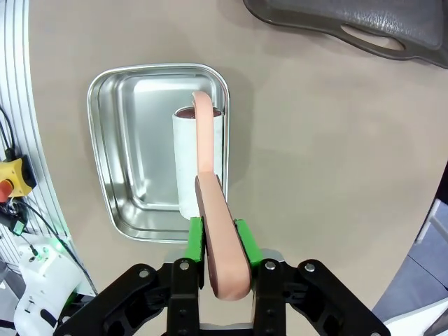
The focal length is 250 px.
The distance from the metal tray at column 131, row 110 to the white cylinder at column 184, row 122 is 98 millimeters.
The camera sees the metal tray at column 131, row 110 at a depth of 260 millimeters.
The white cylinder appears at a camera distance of 198 millimeters.
